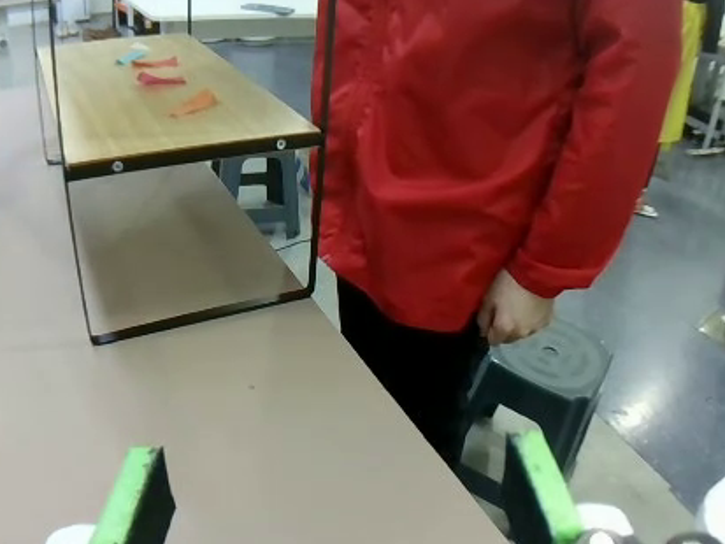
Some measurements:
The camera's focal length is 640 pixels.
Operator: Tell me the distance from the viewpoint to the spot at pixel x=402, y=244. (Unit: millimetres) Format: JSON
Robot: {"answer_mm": 621}
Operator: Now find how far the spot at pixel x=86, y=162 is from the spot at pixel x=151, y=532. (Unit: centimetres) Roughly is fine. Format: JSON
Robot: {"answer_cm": 35}
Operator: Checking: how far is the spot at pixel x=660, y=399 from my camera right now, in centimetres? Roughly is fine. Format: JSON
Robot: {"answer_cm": 165}
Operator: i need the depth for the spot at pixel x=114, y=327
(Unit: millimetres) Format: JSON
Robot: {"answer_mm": 510}
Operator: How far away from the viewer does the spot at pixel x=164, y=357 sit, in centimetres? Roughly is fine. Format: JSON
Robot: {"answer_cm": 49}
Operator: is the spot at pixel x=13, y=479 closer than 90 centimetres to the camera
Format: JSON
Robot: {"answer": true}
